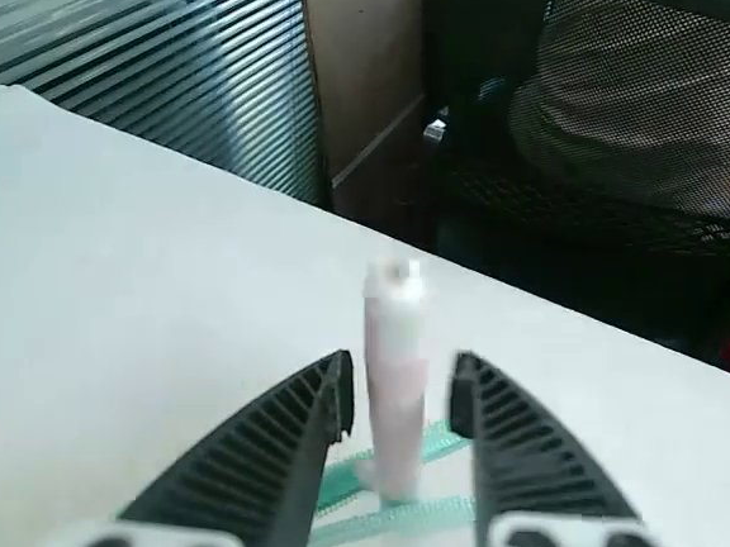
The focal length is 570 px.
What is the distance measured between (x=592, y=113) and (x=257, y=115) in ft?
2.048

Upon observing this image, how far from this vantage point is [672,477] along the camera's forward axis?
36.9cm

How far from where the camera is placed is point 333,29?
1.080 meters

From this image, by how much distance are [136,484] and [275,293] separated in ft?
0.541

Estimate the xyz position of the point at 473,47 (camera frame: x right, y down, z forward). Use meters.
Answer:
(0.128, -0.266, 0.671)

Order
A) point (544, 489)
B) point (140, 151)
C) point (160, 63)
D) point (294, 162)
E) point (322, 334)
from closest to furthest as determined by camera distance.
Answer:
1. point (544, 489)
2. point (322, 334)
3. point (140, 151)
4. point (160, 63)
5. point (294, 162)

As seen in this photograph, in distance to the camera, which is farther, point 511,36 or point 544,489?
point 511,36

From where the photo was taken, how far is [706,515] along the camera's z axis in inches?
13.89

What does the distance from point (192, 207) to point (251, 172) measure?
24.33 inches

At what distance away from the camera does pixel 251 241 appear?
491 mm

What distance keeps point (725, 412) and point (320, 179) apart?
1.042 m

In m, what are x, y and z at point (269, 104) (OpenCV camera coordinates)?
(-0.181, -0.321, 1.098)

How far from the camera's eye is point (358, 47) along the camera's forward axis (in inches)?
45.87

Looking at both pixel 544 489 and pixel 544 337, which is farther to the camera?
pixel 544 337

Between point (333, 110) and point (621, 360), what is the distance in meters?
0.912

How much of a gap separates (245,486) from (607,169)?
72.1 centimetres

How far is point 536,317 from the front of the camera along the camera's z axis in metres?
0.448

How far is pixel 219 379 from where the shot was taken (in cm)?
40.4

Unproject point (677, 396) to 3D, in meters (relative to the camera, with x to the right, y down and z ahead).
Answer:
(0.229, 0.090, 0.409)

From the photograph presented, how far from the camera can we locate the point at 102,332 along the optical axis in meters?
0.426

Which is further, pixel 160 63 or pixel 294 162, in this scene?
pixel 294 162

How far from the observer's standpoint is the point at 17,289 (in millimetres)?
450

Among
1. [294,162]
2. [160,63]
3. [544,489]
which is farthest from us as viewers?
[294,162]
